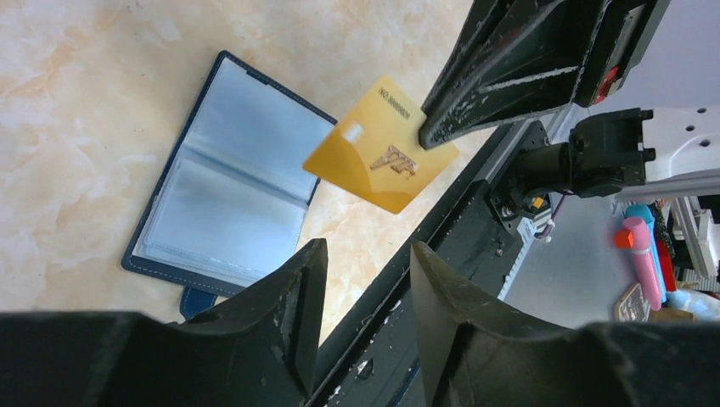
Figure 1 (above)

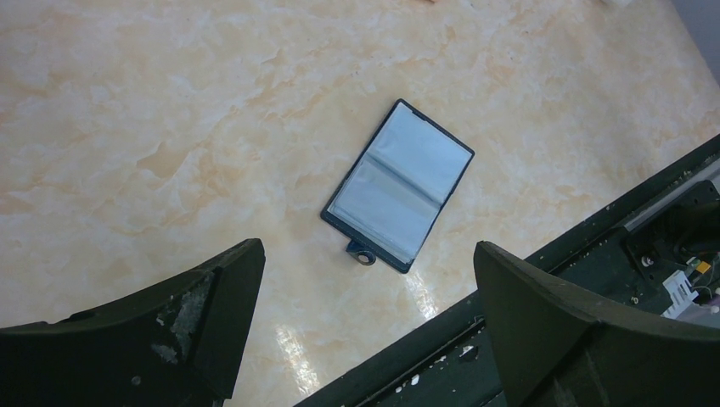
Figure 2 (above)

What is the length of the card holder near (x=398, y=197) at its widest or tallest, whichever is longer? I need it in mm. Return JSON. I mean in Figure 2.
{"estimate_mm": 164}
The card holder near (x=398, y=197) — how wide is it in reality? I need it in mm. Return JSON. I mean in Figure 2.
{"estimate_mm": 101}
